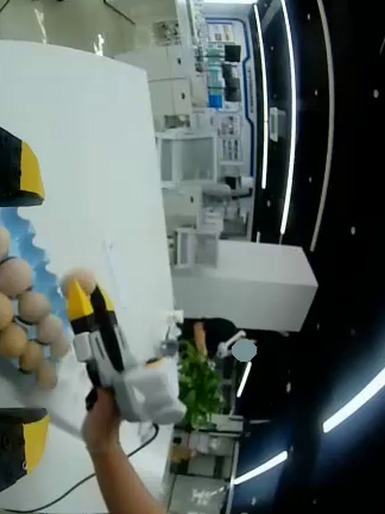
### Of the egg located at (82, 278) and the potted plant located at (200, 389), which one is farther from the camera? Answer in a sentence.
Ranking the potted plant located at (200, 389) and the egg located at (82, 278) by depth, the farther comes out as the potted plant.

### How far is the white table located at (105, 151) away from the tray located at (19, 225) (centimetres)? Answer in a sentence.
The white table located at (105, 151) and the tray located at (19, 225) are 35.4cm apart.

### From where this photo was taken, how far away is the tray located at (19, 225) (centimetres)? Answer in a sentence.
From where the picture was taken, the tray located at (19, 225) is about 25.6cm away.

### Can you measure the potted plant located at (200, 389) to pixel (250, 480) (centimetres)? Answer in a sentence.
In the real scene, the potted plant located at (200, 389) and pixel (250, 480) are separated by 529.8cm, point to point.

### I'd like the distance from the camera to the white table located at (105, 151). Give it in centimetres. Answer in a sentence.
From the lens, the white table located at (105, 151) is about 54.1cm away.

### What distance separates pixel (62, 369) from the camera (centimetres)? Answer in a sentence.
Pixel (62, 369) is at a depth of 36.7cm.

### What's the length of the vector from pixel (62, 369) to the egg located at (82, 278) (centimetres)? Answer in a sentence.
distance from pixel (62, 369) to the egg located at (82, 278) is roughly 20.6cm

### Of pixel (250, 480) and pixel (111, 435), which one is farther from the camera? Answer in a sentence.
Of pixel (111, 435) and pixel (250, 480), the more remote from the camera is pixel (250, 480).

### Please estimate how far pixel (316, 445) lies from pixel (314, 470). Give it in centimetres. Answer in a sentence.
The 3D distance between pixel (316, 445) and pixel (314, 470) comes to 39.6cm.

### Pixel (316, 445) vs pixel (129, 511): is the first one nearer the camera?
no

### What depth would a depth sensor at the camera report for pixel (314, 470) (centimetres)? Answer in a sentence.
The distance between the lens and pixel (314, 470) is 233.1cm.

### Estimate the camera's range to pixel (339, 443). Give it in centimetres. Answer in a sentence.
The range from the camera to pixel (339, 443) is 210.1cm.

